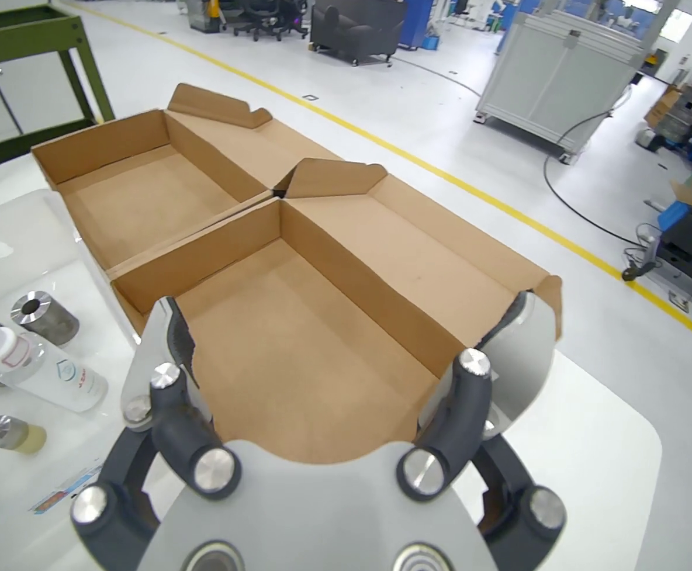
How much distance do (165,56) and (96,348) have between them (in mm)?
3510

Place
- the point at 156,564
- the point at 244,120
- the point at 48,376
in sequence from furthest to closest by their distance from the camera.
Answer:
the point at 244,120 → the point at 48,376 → the point at 156,564

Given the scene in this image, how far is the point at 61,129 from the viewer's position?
0.767 m

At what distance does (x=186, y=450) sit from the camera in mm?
65

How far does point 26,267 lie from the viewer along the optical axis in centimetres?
29.8

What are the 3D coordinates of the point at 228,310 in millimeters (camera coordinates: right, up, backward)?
(-142, -30, -328)

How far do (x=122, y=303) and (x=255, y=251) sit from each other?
175mm

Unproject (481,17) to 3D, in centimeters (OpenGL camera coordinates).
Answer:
(286.2, 560.2, -541.7)

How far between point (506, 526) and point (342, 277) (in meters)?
0.299

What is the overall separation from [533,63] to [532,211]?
1384mm

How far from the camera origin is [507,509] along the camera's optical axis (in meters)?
0.072

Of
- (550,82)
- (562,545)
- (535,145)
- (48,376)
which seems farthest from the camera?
(535,145)

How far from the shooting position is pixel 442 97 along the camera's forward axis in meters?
2.868

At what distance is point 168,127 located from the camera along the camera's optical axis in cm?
48.1

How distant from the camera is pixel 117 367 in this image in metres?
0.276

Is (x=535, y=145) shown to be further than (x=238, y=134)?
Yes

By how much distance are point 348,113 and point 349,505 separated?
2.548 metres

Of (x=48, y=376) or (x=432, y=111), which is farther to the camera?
(x=432, y=111)

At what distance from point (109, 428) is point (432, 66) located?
15.889 feet

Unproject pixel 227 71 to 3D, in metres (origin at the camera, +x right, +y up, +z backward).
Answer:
(-1.098, 1.975, -2.393)

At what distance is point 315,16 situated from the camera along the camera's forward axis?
2915mm

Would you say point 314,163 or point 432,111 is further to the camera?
point 432,111

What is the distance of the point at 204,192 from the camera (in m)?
0.443
